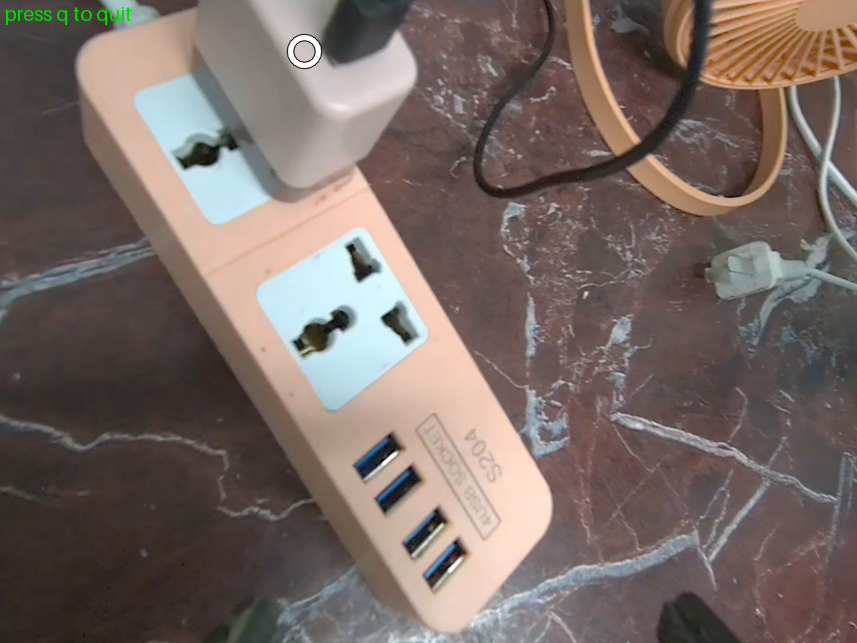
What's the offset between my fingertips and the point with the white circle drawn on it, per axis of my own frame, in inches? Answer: left 1.2, up 3.1, forward 2.0
